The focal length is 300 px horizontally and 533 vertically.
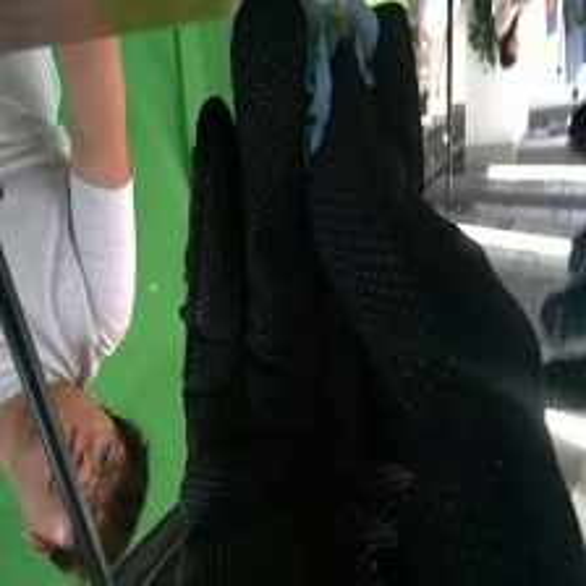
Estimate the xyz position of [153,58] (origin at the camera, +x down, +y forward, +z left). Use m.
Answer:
(-0.460, 1.033, 0.503)

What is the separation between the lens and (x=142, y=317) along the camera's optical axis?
3.643ft

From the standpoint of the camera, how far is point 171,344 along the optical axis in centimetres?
119.3

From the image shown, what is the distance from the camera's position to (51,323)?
56.7cm

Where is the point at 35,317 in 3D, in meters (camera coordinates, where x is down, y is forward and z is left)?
(0.028, 0.551, 0.491)

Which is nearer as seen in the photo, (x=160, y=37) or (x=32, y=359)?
(x=32, y=359)

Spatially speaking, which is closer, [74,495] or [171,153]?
[74,495]

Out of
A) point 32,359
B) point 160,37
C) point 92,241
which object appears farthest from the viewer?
point 160,37

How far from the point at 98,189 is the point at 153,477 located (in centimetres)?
89.7

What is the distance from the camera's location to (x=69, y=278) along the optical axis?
0.58 metres

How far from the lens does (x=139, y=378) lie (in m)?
1.13

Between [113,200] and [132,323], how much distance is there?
62.7 centimetres

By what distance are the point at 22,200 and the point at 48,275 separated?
0.276 ft

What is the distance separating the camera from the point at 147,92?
1031 mm

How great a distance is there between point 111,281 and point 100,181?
122 mm

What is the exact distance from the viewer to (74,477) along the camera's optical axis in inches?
14.17

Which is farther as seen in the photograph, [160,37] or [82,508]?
[160,37]

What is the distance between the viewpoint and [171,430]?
48.51 inches

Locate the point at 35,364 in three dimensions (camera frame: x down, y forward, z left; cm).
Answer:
(4.6, 32.4, 28.8)

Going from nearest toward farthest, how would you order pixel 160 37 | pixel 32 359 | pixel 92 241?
pixel 32 359 < pixel 92 241 < pixel 160 37

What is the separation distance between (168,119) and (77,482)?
2.935 feet

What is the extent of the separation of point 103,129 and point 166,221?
2.103 ft

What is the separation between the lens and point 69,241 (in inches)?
22.59
